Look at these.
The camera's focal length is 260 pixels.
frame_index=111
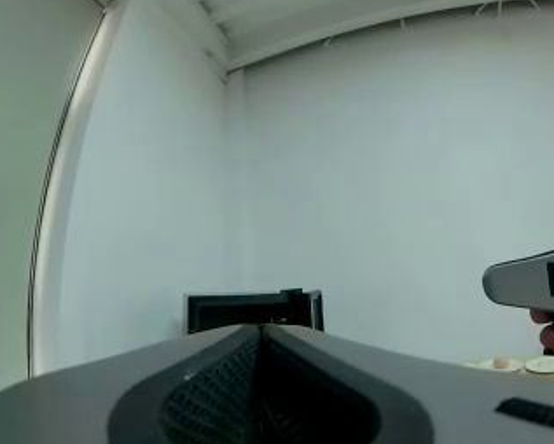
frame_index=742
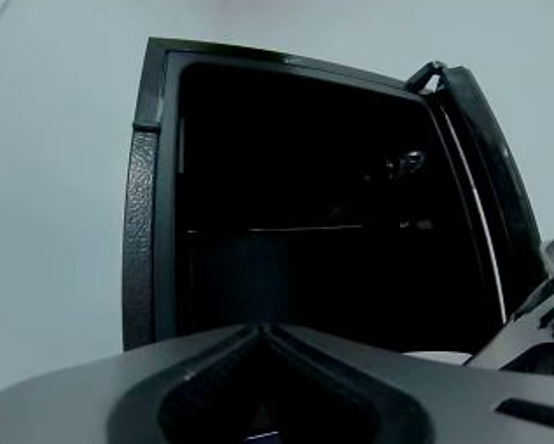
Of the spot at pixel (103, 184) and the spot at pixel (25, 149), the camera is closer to the spot at pixel (25, 149).
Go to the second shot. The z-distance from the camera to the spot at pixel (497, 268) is 27 centimetres.
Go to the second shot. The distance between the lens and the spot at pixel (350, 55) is 105 centimetres.
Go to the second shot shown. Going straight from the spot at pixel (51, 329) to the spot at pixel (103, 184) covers 31 centimetres.
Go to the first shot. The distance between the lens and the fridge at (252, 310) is 97 centimetres.
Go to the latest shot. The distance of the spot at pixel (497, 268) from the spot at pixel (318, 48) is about 124 centimetres.
